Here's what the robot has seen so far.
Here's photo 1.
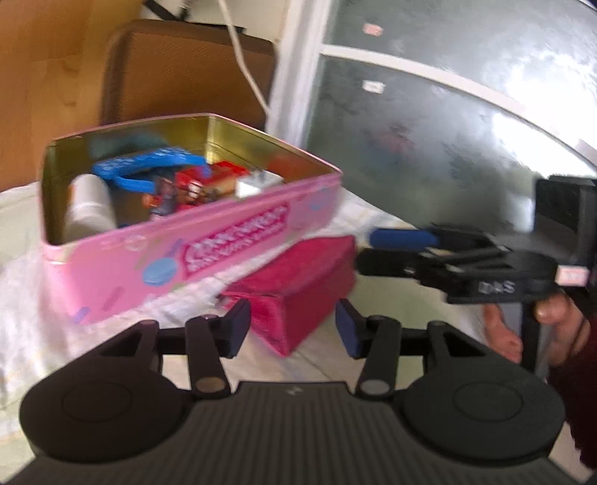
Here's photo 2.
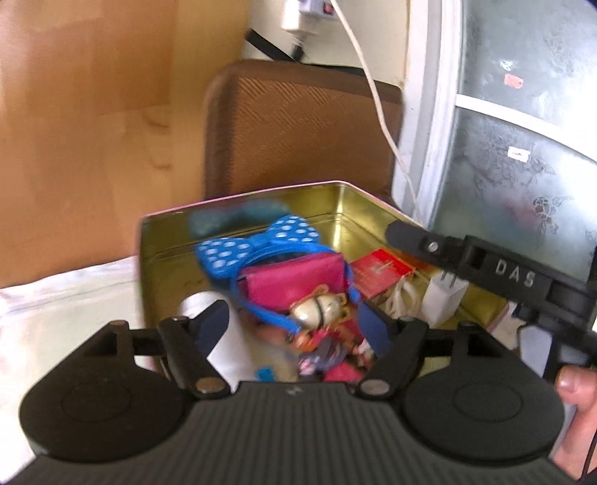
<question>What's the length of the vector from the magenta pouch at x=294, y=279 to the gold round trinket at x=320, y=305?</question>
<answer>1.4 inches</answer>
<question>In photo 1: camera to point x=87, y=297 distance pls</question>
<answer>5.4 inches</answer>
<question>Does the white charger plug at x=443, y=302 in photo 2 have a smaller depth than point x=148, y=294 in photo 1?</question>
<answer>no</answer>
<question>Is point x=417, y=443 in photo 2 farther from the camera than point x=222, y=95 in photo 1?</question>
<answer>no</answer>
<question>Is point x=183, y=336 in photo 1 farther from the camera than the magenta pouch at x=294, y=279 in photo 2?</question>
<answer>no</answer>
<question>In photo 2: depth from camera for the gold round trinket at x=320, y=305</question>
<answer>9.7 inches</answer>
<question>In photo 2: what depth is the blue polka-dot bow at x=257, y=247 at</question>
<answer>13.7 inches</answer>
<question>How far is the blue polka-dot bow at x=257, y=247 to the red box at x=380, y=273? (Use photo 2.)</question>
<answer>6.0 inches</answer>
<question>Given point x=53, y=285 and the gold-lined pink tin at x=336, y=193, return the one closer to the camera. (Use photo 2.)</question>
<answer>point x=53, y=285</answer>
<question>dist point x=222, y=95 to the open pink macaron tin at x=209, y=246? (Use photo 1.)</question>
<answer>16.1 inches</answer>
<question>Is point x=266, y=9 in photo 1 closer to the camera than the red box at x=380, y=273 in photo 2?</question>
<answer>no</answer>
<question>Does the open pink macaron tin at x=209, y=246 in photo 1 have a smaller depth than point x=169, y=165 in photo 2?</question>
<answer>yes</answer>
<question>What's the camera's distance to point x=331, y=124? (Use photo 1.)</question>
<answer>20.8 inches</answer>
